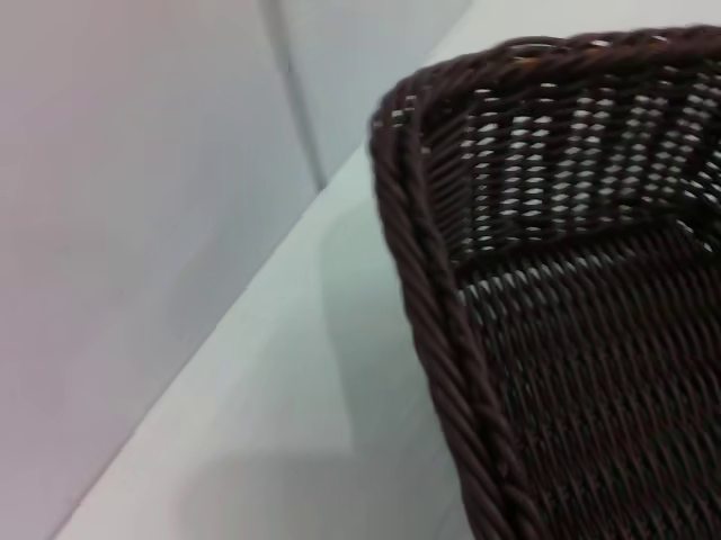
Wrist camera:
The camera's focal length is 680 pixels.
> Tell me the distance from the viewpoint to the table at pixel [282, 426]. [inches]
approx. 13.7 inches
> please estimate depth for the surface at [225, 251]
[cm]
approx. 35.9 centimeters
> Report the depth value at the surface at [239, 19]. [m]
approx. 0.290 meters
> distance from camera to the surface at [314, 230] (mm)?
approx. 406 millimeters
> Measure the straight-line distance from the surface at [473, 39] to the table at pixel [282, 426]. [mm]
approx. 291 millimeters
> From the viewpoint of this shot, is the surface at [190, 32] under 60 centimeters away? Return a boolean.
true
